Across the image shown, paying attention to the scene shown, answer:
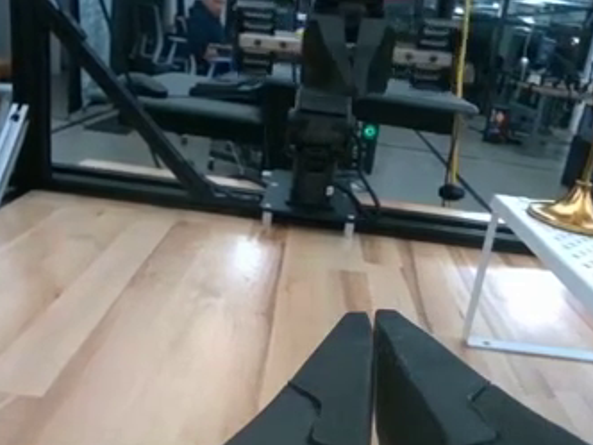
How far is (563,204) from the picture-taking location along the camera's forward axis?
430mm

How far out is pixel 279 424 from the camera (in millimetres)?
64

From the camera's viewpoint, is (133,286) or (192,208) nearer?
(133,286)

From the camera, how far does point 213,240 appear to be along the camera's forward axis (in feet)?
2.208

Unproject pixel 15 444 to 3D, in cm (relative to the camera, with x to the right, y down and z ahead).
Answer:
(-16.1, 12.7, 33.5)

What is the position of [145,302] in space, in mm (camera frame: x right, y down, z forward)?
(-132, 71, 514)

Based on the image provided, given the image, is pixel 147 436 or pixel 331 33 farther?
pixel 331 33

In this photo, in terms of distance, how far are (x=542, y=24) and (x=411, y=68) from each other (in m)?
4.678

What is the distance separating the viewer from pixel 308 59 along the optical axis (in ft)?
1.498

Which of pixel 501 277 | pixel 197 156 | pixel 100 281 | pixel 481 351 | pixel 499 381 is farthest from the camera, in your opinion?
pixel 197 156

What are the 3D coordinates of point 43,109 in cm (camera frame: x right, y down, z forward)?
(-31.4, -14.0, 73.9)

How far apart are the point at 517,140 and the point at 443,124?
12.930 ft

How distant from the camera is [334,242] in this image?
2.373 feet

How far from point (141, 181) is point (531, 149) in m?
4.537

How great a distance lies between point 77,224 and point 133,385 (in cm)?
32.3

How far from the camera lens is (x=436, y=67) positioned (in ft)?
1.592

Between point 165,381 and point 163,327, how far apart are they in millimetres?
75

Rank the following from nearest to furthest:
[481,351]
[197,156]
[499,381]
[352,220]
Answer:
[499,381], [481,351], [352,220], [197,156]

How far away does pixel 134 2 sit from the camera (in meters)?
3.553

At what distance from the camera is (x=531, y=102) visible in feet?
15.354

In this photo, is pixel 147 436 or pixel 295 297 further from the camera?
pixel 295 297

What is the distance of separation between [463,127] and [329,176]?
545mm

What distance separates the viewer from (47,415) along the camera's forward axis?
0.361 meters
